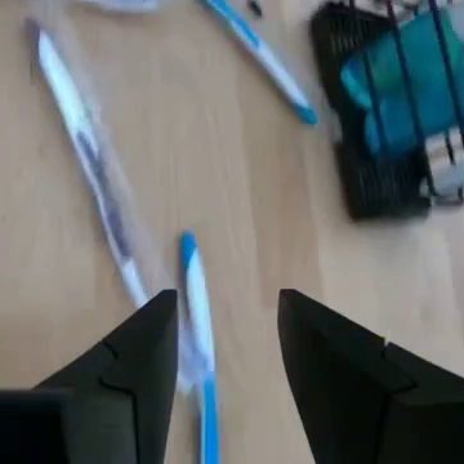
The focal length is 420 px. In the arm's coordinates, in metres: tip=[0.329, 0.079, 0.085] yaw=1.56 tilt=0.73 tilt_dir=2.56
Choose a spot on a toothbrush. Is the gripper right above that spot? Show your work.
Toothbrush: pixel (257, 47)
Going straight down, the gripper lands at: (120, 317)
Offset right in the picture ≈ 0.074 m
Offset up in the picture ≈ 0.161 m
Picture right, in the arm's axes = (cos(yaw), sin(yaw)) = (cos(1.56), sin(1.56)) = (0.011, 1.000)
Picture up, in the arm's axes = (-sin(yaw), cos(yaw)) = (-1.000, 0.011)
Move = offset right * picture right + offset up * picture up = 0.074 * (0.011, 1.000) + 0.161 * (-1.000, 0.011) = (-0.160, 0.076) m
New position = tip + move = (0.329, 0.079) + (-0.160, 0.076) = (0.169, 0.155) m
Length of the move = sqrt((-0.160)^2 + 0.076^2) = 0.177 m
Lined up (within 0.02 m)? 0.177 >= 0.02, so no
